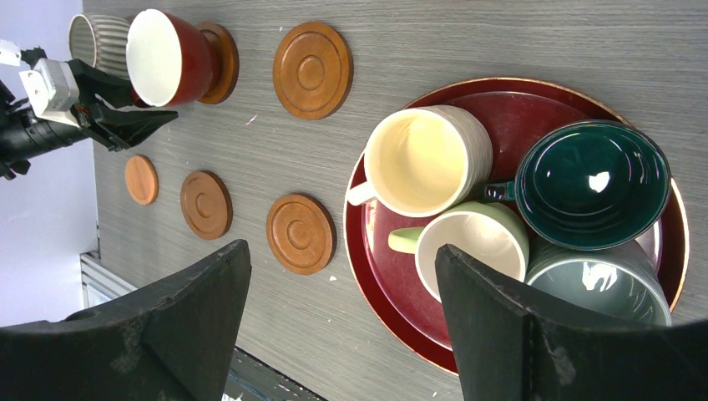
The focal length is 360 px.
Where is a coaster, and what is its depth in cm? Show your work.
Position in the image: (313, 66)
Edge pixels: (313, 22), (313, 119)
Apparent size = 119 − 22 = 97 px
Physical size ≈ 10.8 cm
Depth = focal length × physical size ÷ apparent size = 360 × 10.8 ÷ 97 = 40.1 cm
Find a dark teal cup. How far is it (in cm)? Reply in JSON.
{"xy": [589, 190], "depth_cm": 30.6}
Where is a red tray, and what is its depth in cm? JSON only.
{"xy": [522, 108], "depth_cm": 32.7}
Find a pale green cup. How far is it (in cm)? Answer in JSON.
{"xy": [477, 225], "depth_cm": 27.5}
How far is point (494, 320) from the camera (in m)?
0.090
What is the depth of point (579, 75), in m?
0.303
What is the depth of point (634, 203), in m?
0.267
